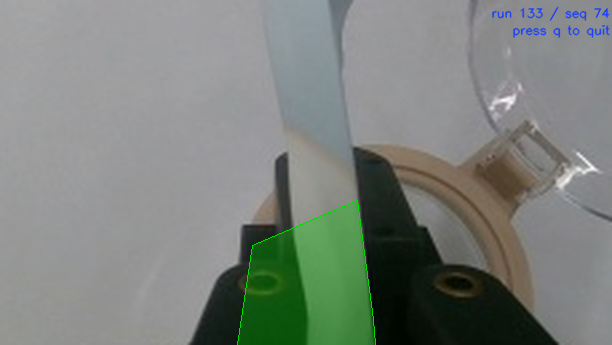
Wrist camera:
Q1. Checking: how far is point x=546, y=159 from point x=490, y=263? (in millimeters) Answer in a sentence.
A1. That's roughly 32 mm.

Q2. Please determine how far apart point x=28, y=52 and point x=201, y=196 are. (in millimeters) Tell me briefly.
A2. Somewhere around 103 mm.

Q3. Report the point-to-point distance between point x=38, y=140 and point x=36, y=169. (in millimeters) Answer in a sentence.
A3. They're about 13 mm apart.

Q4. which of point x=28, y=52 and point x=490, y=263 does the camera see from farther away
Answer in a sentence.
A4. Point x=28, y=52 is deeper.

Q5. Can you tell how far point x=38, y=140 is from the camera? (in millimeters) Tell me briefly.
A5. 248 mm or so.

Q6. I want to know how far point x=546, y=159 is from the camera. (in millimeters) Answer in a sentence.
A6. That's 151 mm.

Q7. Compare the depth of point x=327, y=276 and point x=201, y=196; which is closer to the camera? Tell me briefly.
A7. Point x=327, y=276, it seems.

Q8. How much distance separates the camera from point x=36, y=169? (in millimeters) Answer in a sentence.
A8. That's 244 mm.

